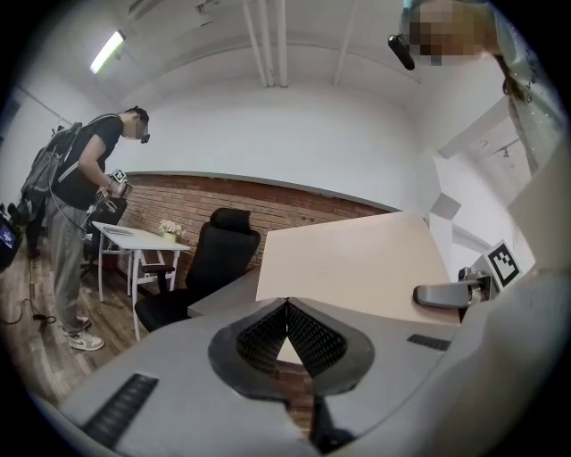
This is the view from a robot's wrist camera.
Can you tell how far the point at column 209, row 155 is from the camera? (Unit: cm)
107.2 cm
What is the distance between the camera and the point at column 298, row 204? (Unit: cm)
111.3 cm
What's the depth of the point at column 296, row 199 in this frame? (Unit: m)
1.119 m
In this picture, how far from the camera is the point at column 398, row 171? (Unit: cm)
100.3 cm
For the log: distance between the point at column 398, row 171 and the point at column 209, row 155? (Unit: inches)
70.3 in
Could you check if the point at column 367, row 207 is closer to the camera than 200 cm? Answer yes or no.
Yes
